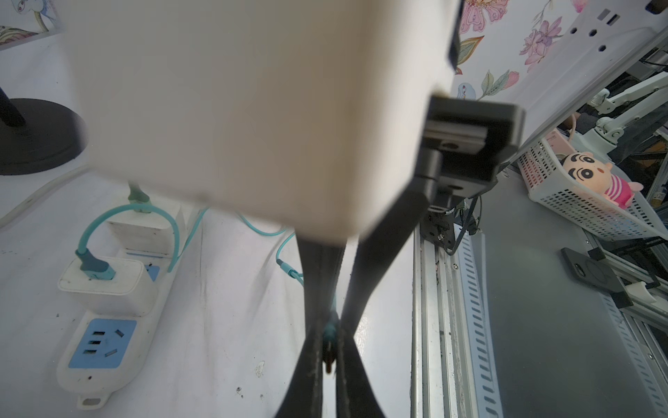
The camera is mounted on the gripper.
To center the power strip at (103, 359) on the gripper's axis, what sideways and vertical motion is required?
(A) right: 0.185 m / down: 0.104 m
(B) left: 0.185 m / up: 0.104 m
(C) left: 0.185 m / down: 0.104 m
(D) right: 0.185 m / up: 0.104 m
C
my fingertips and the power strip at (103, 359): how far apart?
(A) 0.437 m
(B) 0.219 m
B
